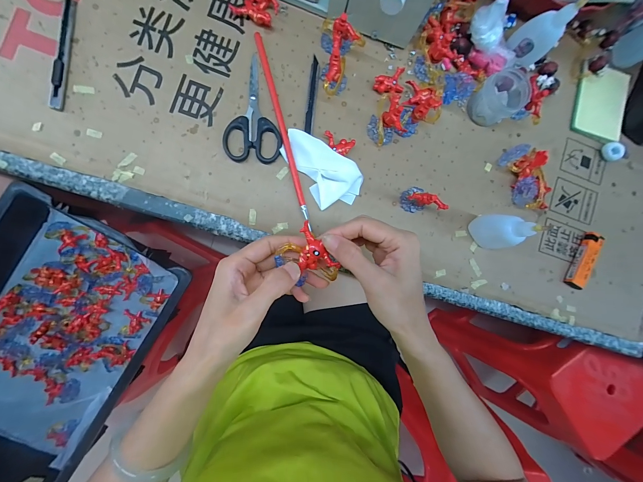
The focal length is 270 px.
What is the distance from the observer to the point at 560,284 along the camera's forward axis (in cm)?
37.3

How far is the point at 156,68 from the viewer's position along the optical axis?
0.311 metres

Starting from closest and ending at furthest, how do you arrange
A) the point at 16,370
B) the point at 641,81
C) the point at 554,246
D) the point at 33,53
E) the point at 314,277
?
the point at 314,277
the point at 33,53
the point at 554,246
the point at 641,81
the point at 16,370

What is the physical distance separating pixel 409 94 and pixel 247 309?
0.331 meters

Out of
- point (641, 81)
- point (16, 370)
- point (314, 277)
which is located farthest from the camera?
point (16, 370)

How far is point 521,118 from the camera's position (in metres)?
0.377

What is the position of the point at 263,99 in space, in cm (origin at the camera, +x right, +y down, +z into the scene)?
(-7.1, -17.0, 32.6)

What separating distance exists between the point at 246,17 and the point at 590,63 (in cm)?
48.5

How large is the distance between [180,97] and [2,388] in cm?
63.0

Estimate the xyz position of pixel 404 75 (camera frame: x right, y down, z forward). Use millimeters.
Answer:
(109, -217, 354)

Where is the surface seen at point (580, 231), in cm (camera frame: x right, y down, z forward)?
(37.3, -1.3, 39.0)

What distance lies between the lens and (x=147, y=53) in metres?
0.312

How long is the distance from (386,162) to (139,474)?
0.402 m

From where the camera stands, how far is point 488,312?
0.371m

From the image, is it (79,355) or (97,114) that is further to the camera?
(79,355)

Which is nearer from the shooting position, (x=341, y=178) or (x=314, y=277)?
(x=314, y=277)

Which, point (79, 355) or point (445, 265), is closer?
point (445, 265)

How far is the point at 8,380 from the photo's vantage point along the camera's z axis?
49.3cm

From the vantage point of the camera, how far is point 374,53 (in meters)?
0.350

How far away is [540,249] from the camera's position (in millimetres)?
379

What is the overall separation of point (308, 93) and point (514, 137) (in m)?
0.291

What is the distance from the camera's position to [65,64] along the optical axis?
295mm

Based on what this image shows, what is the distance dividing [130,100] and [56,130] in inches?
3.25
